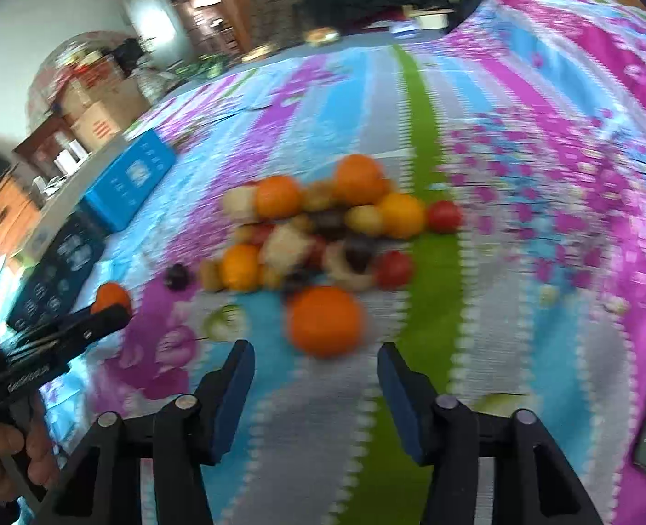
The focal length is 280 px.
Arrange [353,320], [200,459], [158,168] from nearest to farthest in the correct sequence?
[200,459], [353,320], [158,168]

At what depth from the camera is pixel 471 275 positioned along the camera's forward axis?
0.581ft

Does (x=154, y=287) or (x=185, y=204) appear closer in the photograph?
(x=154, y=287)

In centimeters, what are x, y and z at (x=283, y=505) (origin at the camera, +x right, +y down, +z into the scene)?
(-2.1, 13.3, 11.1)

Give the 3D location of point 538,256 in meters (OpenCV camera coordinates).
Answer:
(0.158, -0.006, 0.162)

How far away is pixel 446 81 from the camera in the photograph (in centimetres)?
38.3

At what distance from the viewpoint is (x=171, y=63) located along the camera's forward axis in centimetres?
174.9

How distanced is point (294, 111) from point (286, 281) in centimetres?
34.9

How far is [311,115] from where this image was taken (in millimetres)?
398

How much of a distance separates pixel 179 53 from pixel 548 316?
3024 millimetres

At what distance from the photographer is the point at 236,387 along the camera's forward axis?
9.0 cm

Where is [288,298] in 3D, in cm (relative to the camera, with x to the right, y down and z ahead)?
(-2.4, 2.5, 19.7)

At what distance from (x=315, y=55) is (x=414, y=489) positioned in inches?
37.62

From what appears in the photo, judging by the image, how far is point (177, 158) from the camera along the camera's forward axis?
440mm

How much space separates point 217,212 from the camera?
30.1 centimetres

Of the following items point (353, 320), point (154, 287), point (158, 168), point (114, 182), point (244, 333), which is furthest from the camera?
point (158, 168)

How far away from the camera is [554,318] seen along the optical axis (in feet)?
0.438

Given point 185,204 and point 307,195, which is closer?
point 307,195

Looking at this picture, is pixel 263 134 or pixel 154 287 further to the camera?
pixel 263 134

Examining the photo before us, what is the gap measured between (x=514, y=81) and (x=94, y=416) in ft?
2.519

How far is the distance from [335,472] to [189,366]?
0.435ft

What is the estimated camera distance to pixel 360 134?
326mm

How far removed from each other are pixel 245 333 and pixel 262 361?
30 millimetres
